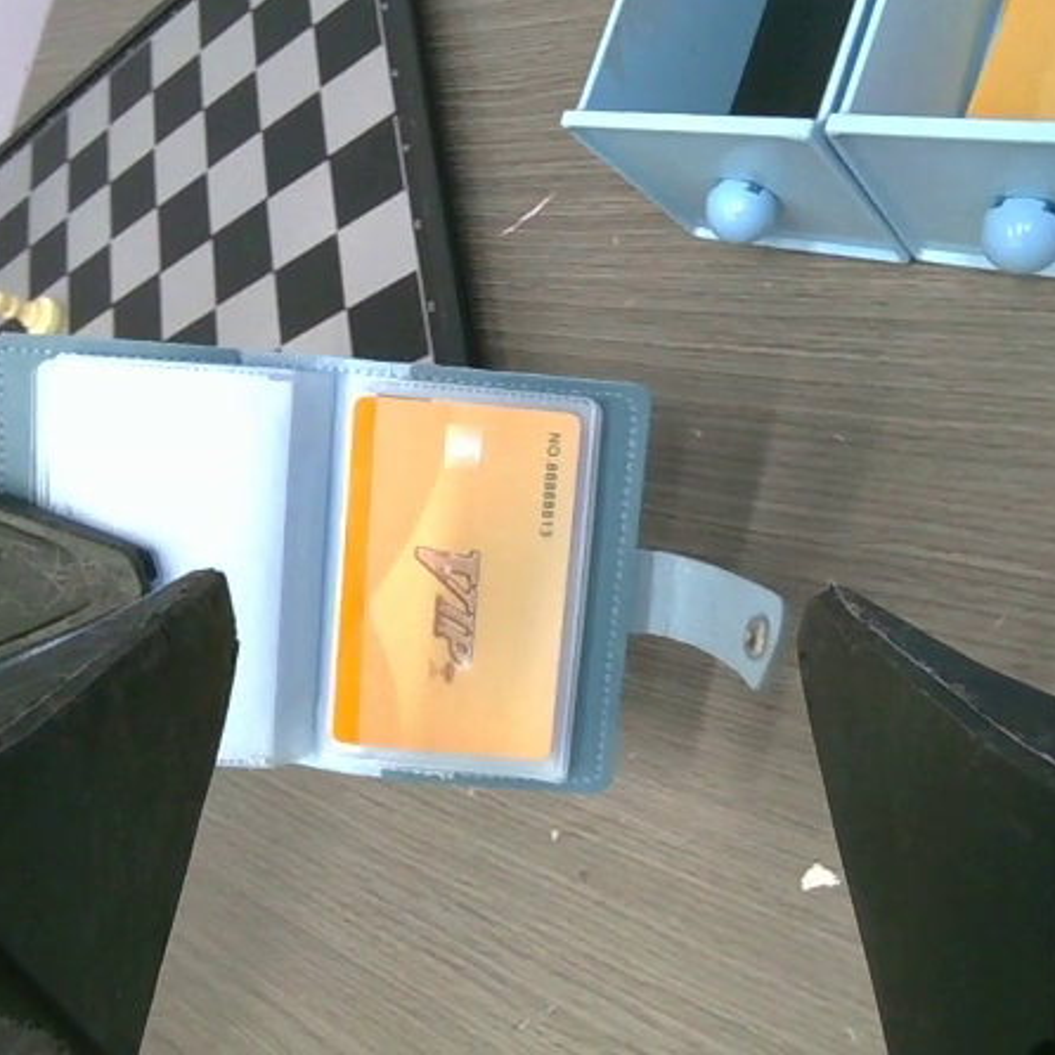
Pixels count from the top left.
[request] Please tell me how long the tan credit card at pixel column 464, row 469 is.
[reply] roughly 8.4cm
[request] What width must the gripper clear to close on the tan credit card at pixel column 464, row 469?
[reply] roughly 5.4cm
